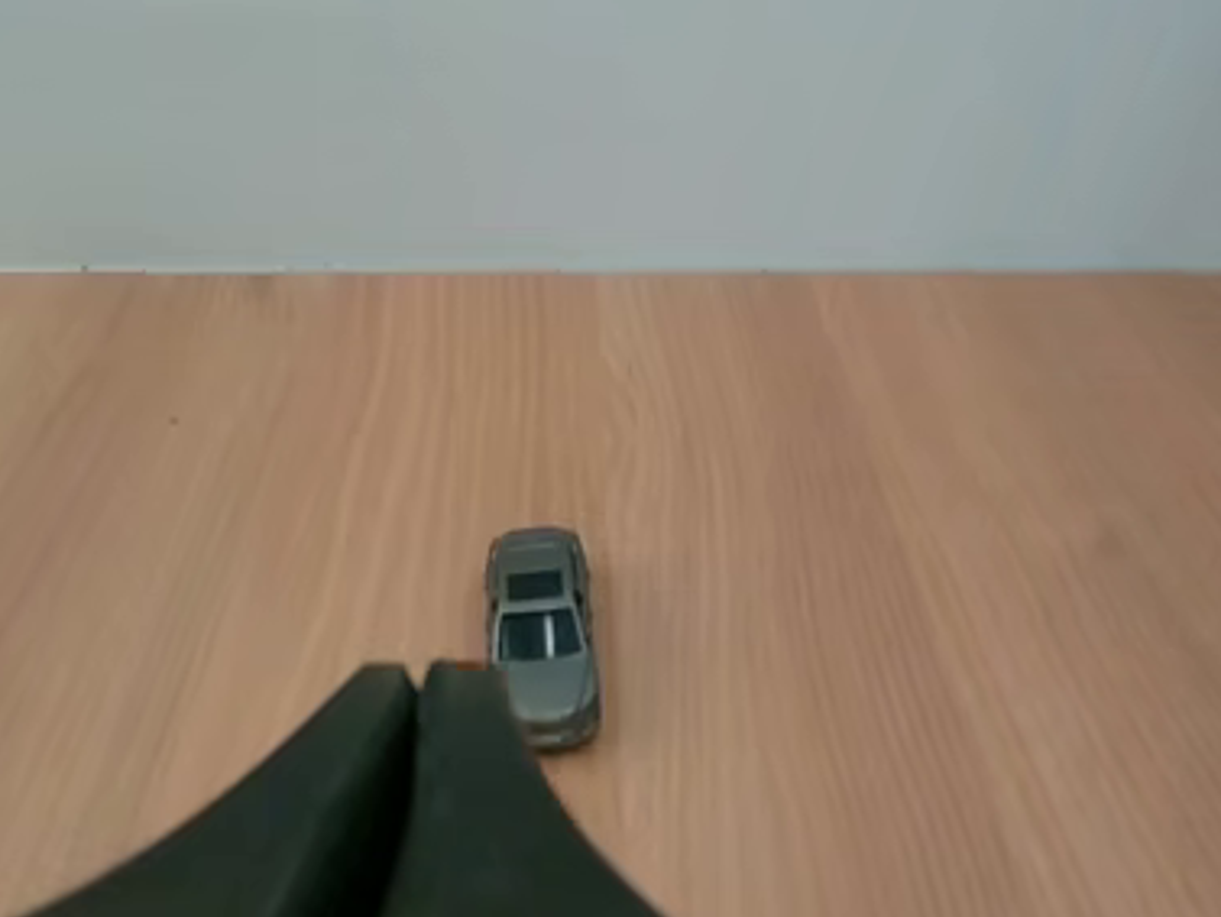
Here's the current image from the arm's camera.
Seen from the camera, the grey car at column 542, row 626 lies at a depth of 300 mm.
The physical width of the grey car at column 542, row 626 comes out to 25 mm.
